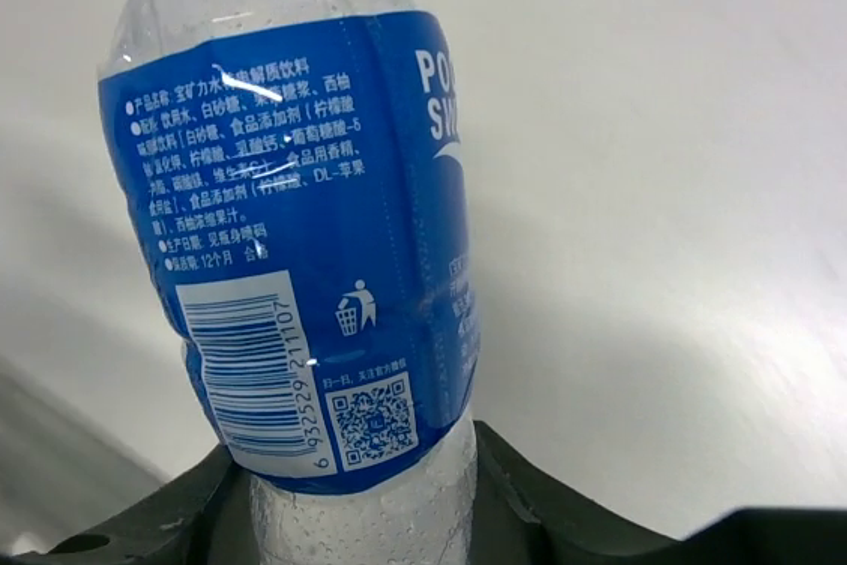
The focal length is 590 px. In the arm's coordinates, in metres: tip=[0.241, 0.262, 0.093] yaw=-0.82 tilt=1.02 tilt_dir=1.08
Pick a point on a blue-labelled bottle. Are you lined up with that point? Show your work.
Blue-labelled bottle: at (307, 262)
Going straight down, the gripper lands at: (365, 433)
Gap right in the image ≈ 0.024 m (as if seen from straight overhead; perspective puts the point's pixel left of the landing spot)
Gap up in the image ≈ 0.029 m
Image right, in the arm's axes = (cos(yaw), sin(yaw)) = (cos(-0.82), sin(-0.82)) = (0.682, -0.731)
Image up, in the arm's axes = (-sin(yaw), cos(yaw)) = (0.731, 0.682)
Move = gap right * image right + gap up * image up = 0.024 * (0.682, -0.731) + 0.029 * (0.731, 0.682) = (0.038, 0.002) m
Target = tip + move = (0.241, 0.262) + (0.038, 0.002) = (0.279, 0.264) m
Distance to move = sqrt(0.038^2 + 0.002^2) = 0.038 m
Lined up (within 0.02 m)? 0.038 >= 0.02, so no
